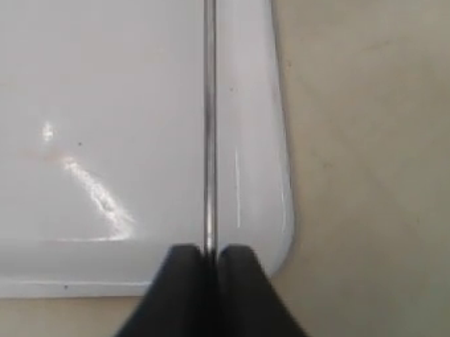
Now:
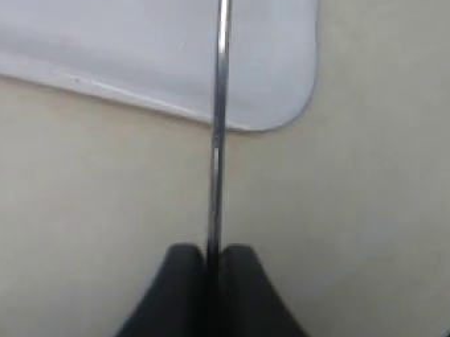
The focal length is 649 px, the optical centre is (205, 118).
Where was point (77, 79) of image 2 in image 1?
[66, 286]
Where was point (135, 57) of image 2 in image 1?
[120, 244]
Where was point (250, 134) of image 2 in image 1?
hidden
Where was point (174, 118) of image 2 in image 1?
hidden
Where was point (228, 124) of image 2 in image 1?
hidden
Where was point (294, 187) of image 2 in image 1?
hidden
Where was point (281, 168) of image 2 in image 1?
hidden
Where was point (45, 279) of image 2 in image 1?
out of view
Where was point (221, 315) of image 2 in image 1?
on the gripper
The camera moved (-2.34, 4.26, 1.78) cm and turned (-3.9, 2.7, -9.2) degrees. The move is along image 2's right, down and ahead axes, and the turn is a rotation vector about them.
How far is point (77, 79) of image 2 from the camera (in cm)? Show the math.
Match in image 1: (66, 286)
Lens distortion: small
With the camera's turn undone = (66, 286) rotated by (3.9, -2.7, 9.2) degrees = (14, 215)
Disparity in y = 215 - 79 = 136 px
Pixels from centre = 215 - 118 = 97 px
Depth = (focal length · move down - pixels from centre · move ahead) / disparity = (649 · 4.26 - 97 · 1.78) / 136 = (2764.74 - 172.66) / 136 = 2592.08 / 136 = 19.1 cm
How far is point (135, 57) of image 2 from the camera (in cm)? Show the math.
Match in image 1: (120, 244)
Lens distortion: small
With the camera's turn undone = (120, 244) rotated by (3.9, -2.7, 9.2) degrees = (74, 182)
Disparity in y = 182 - 57 = 125 px
Pixels from centre = 182 - 118 = 64 px
Depth = (focal length · move down - pixels from centre · move ahead) / disparity = (649 · 4.26 - 64 · 1.78) / 125 = (2764.74 - 113.92) / 125 = 2650.82 / 125 = 21.2 cm
